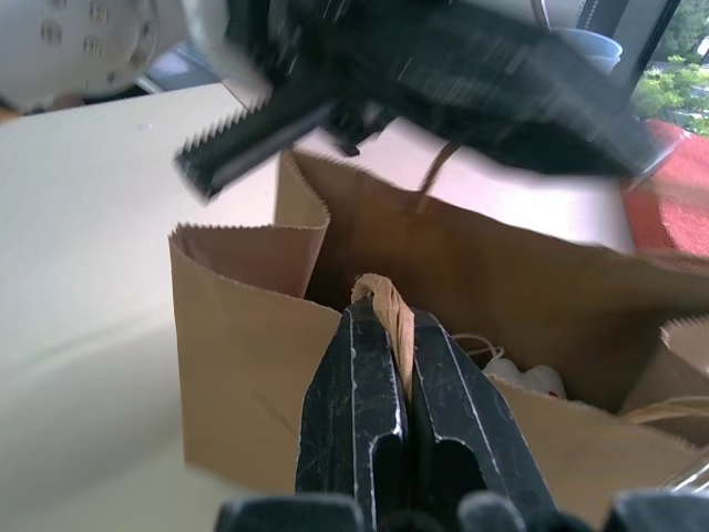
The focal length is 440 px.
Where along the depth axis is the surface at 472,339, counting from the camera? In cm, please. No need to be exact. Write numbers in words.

Twenty-one centimetres

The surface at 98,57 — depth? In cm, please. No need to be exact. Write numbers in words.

Fifteen centimetres

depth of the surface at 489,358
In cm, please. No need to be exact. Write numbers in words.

Twenty-two centimetres

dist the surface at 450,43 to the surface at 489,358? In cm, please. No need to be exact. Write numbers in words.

Seventeen centimetres

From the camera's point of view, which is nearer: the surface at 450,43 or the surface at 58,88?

The surface at 450,43

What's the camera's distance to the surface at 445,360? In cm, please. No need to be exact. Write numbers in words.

Seven centimetres

